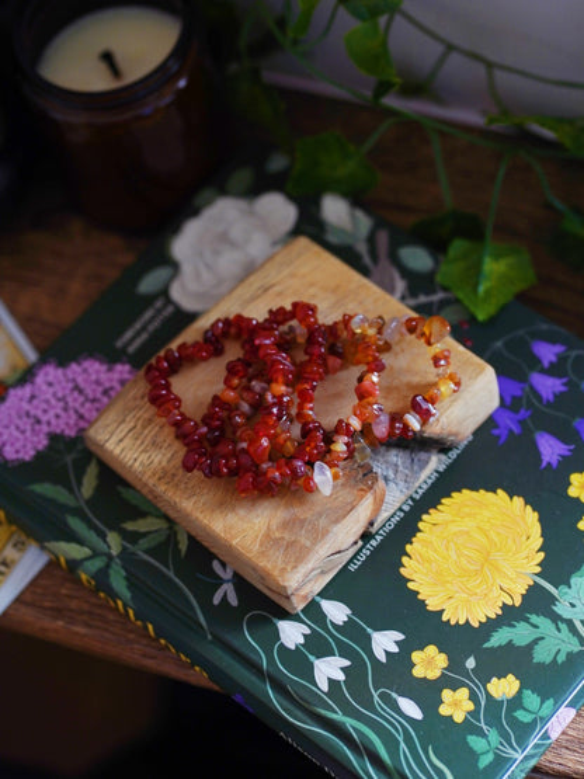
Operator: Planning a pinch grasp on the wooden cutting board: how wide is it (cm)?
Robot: Roughly 10.4cm
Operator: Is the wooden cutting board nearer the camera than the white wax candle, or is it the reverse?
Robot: The wooden cutting board
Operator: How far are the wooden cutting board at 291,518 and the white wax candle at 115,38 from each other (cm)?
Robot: Roughly 23.1cm
